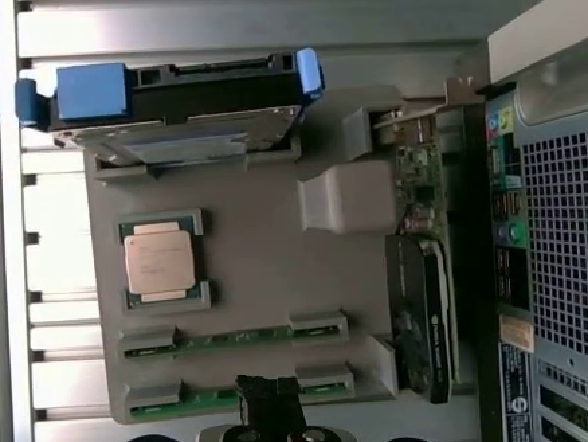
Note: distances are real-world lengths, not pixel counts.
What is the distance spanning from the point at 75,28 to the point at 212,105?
0.669 feet

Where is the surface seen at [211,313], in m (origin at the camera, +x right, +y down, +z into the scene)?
(-0.055, 0.061, 0.351)

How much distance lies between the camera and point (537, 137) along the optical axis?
0.31m

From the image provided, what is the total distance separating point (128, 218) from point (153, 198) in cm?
2.2

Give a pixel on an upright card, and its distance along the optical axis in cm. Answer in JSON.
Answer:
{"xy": [419, 298], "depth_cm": 29.9}

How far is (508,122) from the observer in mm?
335

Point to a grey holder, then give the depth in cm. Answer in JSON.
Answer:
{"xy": [258, 273], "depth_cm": 35.4}

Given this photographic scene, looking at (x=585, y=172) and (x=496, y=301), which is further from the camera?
(x=496, y=301)

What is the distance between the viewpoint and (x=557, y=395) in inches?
13.07

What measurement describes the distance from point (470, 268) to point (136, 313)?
0.23 m

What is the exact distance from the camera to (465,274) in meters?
0.38

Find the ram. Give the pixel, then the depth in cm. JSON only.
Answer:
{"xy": [191, 401], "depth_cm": 33.7}

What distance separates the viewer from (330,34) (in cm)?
36.8

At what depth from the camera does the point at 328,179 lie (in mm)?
224

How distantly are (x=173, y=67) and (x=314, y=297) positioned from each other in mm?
201

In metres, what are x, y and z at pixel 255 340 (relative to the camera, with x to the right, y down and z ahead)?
(-0.026, 0.078, 0.351)

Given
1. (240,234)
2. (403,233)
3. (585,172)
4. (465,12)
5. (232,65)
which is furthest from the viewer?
(465,12)

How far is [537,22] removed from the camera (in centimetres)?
27.1

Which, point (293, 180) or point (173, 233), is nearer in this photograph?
point (173, 233)

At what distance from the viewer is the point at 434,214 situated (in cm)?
29.5

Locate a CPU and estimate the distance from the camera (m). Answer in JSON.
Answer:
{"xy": [163, 259], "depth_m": 0.333}
